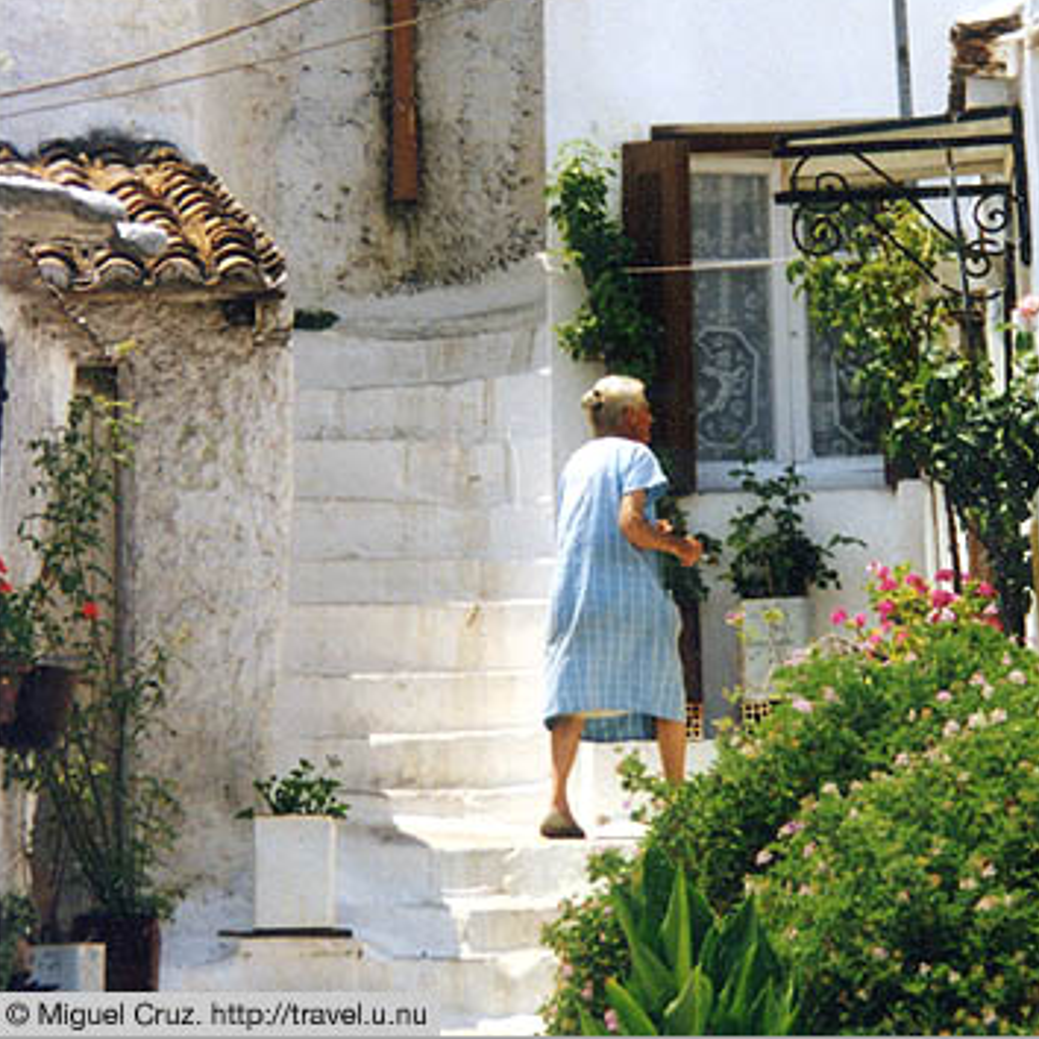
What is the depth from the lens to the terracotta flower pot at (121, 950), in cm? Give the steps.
Opposite edges: (71, 935), (161, 935)
Actual span across the view ≈ 29.0 cm
Span in the image = 161 - 71 = 90 px
Focal length ≈ 5810 px
Depth = focal length * actual span / span in the image = 5810 * 29.0 / 90 = 1872.1 cm
